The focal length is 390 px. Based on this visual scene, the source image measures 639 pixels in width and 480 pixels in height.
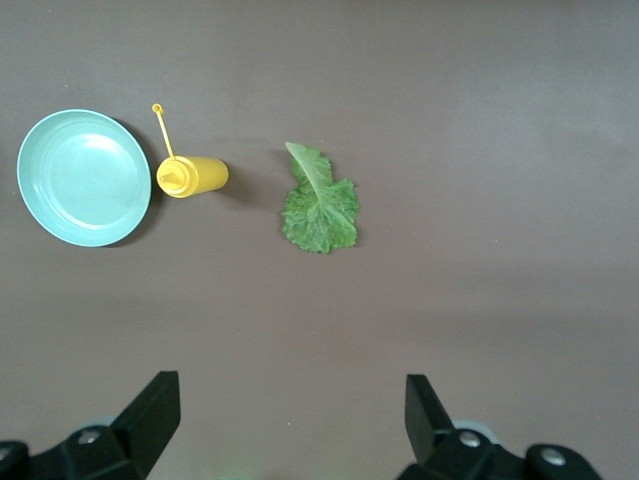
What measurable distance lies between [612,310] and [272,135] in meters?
0.59

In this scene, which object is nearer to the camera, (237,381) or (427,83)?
(427,83)

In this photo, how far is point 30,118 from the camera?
57.2 cm

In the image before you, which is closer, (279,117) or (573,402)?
(279,117)

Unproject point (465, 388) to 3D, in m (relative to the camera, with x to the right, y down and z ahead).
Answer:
(0.235, 0.239, 0.627)

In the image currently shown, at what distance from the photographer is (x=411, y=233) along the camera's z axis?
22.97 inches

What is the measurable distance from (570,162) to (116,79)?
2.204 feet

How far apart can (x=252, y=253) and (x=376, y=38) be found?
1.177ft

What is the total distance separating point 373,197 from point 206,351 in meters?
0.37

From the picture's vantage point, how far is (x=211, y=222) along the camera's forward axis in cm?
59.1

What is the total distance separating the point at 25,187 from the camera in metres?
0.57

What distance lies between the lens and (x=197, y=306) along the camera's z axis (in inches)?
24.27

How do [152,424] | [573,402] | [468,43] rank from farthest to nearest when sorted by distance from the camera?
[573,402]
[468,43]
[152,424]

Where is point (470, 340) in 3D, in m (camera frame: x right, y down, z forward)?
(0.236, 0.157, 0.611)

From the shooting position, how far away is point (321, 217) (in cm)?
56.7

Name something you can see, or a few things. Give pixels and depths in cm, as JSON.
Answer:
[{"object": "green lettuce leaf", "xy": [319, 199], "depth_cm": 55.5}, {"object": "mint-green plate", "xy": [85, 176], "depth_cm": 58.0}, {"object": "yellow squeeze bottle", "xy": [195, 176], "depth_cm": 44.4}]

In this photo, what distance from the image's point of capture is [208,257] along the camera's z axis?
601 millimetres

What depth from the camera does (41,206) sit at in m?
0.58
